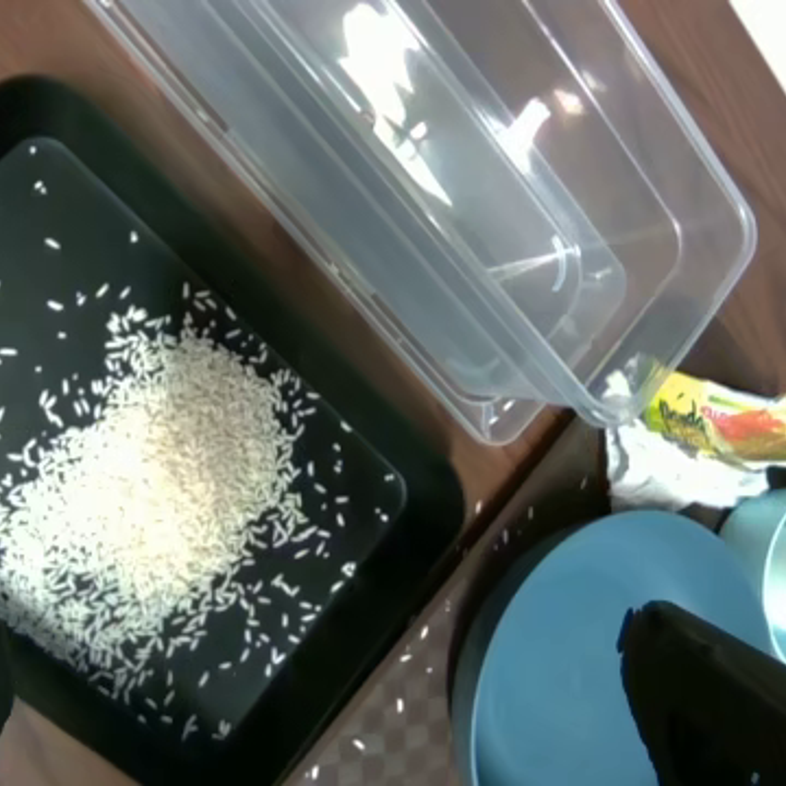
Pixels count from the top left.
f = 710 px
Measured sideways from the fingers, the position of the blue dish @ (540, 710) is 12.8 cm right.
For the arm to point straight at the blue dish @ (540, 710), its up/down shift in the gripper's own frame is 25.7 cm down.
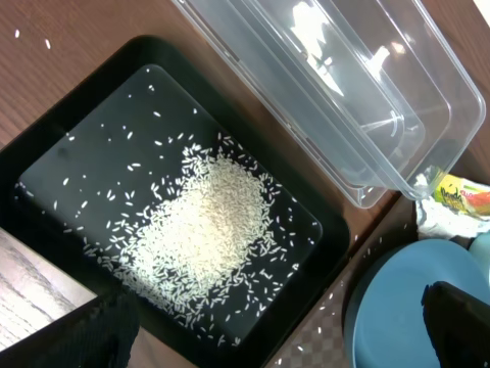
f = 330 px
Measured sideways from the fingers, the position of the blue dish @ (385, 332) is 12.8 cm right.
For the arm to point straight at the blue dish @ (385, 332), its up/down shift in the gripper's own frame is 25.7 cm down.
